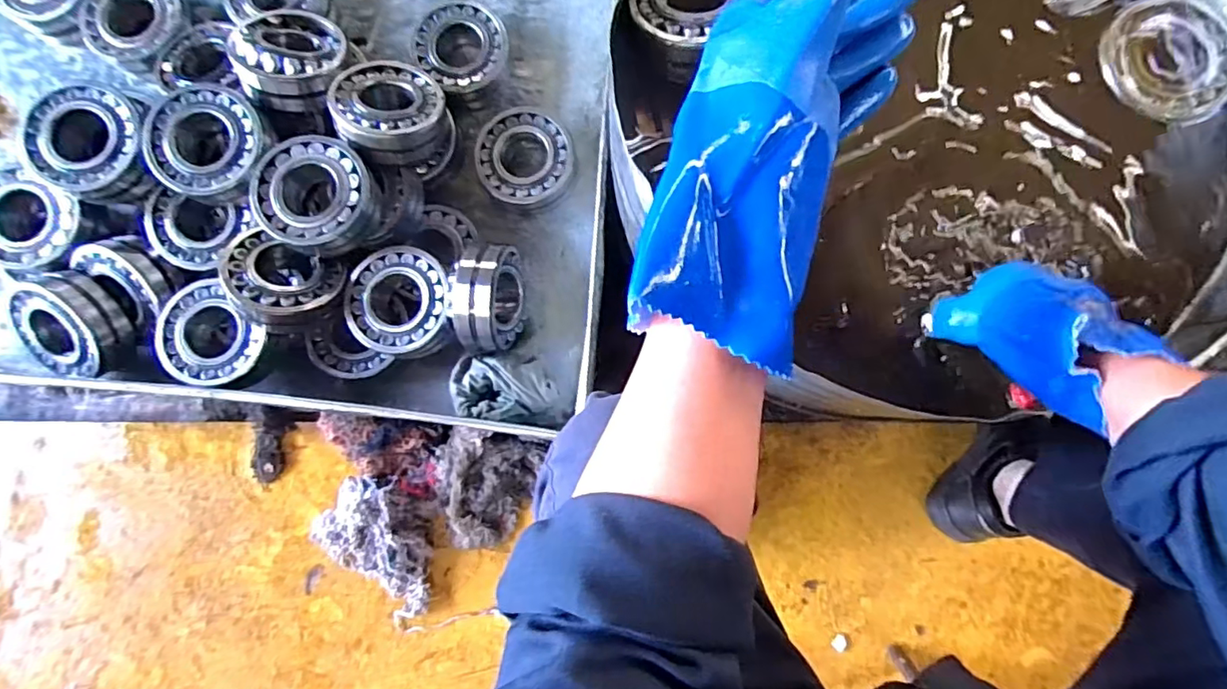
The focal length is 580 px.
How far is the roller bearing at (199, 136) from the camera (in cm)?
56.6
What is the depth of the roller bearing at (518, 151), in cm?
67.6
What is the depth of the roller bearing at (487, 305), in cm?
62.2
